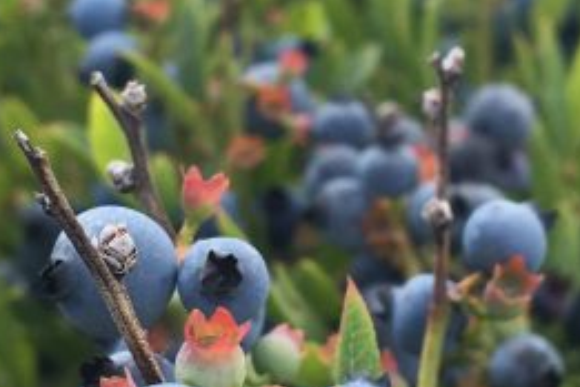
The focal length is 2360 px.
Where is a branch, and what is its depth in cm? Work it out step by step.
Pixel: (92, 259)
Edges: (16, 127), (161, 383)
Size in pixels = √((161 − 16)² + (383 − 127)²) = 294 px
True size ≈ 1.9 cm
Depth = focal length × true size / size in pixels = 2360 × 1.9 / 294 = 15.3 cm
